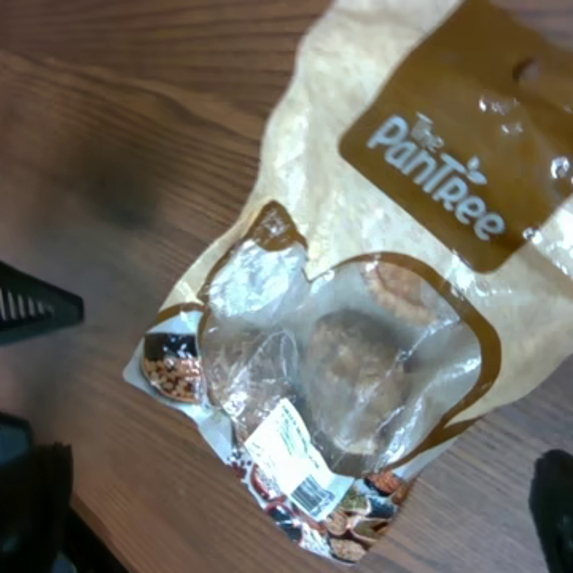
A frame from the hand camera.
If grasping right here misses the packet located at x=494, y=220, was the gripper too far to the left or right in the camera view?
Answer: left
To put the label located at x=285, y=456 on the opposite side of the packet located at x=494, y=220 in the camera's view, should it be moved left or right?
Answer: right
